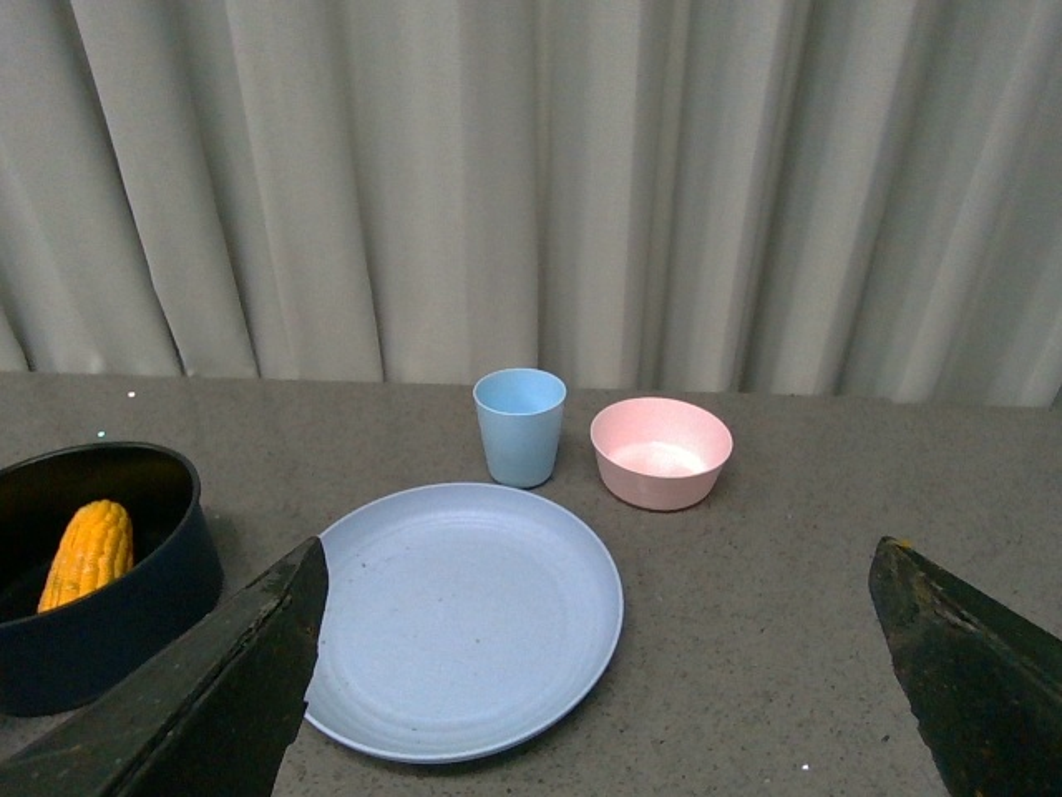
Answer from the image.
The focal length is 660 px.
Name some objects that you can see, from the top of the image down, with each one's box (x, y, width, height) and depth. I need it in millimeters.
gray curtain: [0, 0, 1062, 407], 629 mm
blue cup: [473, 369, 93, 119], 586 mm
pink bowl: [591, 397, 142, 114], 608 mm
black round pot: [0, 442, 222, 274], 367 mm
light blue plate: [305, 483, 319, 281], 438 mm
yellow corn cob: [38, 500, 95, 113], 436 mm

